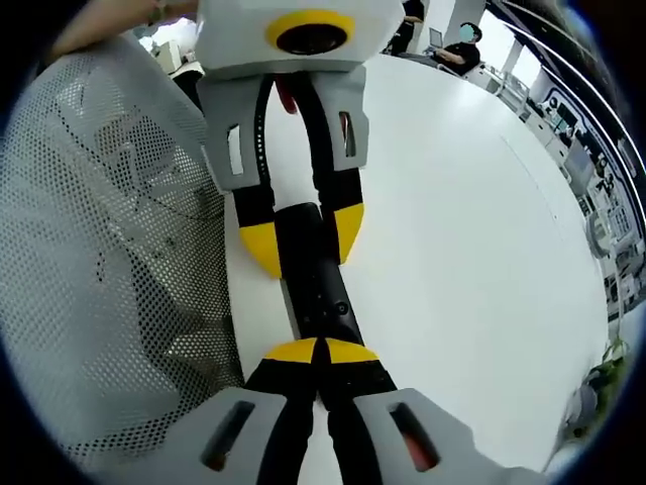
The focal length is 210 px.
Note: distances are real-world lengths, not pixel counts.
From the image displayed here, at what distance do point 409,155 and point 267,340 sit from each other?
24.1 cm

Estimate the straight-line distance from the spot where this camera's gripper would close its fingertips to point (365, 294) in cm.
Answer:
3.5

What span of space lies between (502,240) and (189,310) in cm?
32.1

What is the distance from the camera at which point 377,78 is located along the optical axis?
1.128 feet

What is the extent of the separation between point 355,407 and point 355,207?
105 millimetres

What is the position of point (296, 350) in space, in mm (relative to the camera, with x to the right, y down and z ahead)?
(-12, 50, 89)

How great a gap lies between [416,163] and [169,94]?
27.8 centimetres

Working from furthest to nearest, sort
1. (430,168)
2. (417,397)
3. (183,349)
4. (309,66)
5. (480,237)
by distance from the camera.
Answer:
(430,168) → (480,237) → (183,349) → (309,66) → (417,397)

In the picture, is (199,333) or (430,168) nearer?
(199,333)

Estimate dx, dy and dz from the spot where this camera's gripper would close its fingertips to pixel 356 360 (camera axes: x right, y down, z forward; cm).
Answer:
(0.3, -0.6, -5.0)

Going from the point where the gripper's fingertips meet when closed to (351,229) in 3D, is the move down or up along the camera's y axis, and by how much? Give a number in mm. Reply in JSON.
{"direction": "up", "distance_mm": 63}

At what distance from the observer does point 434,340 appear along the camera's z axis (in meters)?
0.137

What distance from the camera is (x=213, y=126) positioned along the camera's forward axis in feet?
0.268

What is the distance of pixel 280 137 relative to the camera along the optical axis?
0.710 feet

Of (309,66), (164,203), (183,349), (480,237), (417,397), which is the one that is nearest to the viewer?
(417,397)

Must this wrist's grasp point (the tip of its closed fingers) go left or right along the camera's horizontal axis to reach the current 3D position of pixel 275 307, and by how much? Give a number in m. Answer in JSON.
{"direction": "left", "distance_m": 0.044}

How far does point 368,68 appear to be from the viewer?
37.7cm

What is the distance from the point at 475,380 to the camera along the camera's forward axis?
0.120 meters

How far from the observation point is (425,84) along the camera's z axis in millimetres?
382

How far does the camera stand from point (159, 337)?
0.100 metres

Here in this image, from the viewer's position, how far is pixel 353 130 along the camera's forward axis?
4.08 inches

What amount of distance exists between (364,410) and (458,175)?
0.277 metres

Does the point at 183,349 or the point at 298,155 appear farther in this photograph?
the point at 298,155

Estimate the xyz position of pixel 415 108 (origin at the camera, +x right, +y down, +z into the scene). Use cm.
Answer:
(16.4, -23.3, 29.3)

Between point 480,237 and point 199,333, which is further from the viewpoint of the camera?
point 480,237

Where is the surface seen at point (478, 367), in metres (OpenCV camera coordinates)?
(0.140, 0.112, 0.125)

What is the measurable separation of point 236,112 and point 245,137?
0.014 metres
